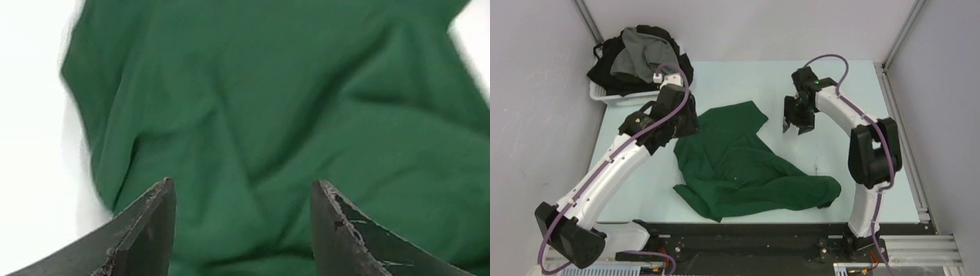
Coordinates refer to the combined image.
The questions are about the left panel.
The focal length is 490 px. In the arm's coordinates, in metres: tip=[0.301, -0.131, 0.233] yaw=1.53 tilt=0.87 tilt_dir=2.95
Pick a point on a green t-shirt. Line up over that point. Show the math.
Green t-shirt: at (317, 83)
Where the gripper would land: (195, 155)
Offset right in the image ≈ 0.097 m
Offset up in the image ≈ 0.053 m
Image right, in the arm's axes = (cos(yaw), sin(yaw)) = (cos(1.53), sin(1.53)) = (0.041, 0.999)
Image up, in the arm's axes = (-sin(yaw), cos(yaw)) = (-0.999, 0.041)
Move = offset right × image right + offset up × image up = 0.097 × (0.041, 0.999) + 0.053 × (-0.999, 0.041) = (-0.049, 0.099) m
Goal = tip + move = (0.301, -0.131) + (-0.049, 0.099) = (0.252, -0.032) m
Length of the move = √((-0.049)² + 0.099²) = 0.110 m
Lined up to begin with (within 0.02 m)? 0.110 ≥ 0.02, so no
